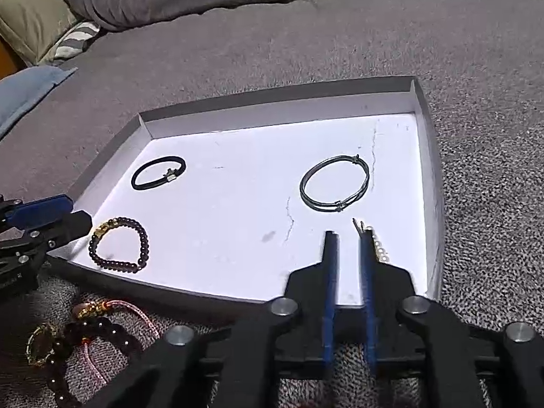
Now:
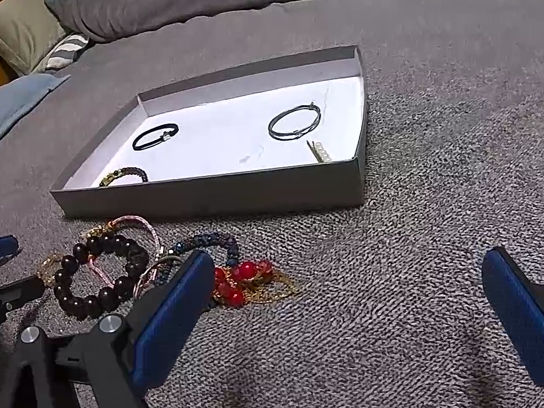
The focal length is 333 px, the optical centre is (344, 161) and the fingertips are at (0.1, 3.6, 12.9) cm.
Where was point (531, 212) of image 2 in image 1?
out of view
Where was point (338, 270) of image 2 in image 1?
out of view
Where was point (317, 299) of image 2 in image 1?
out of view
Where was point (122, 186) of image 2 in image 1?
[117, 268]
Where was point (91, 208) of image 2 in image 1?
[84, 277]
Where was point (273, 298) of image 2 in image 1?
out of view
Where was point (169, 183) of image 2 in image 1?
[171, 291]
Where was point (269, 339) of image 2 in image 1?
out of view
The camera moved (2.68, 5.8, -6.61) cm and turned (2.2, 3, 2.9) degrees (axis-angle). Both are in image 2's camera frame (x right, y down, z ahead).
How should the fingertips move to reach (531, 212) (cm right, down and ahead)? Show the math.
Match in image 1: out of view, so can't triangulate
Depth: about 17.4 cm
Right of the camera: about 11.1 cm
Down from the camera: about 3.0 cm
Offset = (right, down, depth) - fingertips = (11.1, 3.0, 17.4) - (0.1, 3.6, 12.9) = (11.0, -0.6, 4.5) cm
Between the fingers? no
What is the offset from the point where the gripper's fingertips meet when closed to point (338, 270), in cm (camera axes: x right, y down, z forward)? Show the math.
Match in image 1: out of view, so can't triangulate
Depth: about 16.6 cm
Right of the camera: about -0.4 cm
Down from the camera: about 5.6 cm
Offset = (right, down, depth) - fingertips = (-0.4, 5.6, 16.6) - (0.1, 3.6, 12.9) = (-0.5, 2.0, 3.7) cm
Between the fingers? no
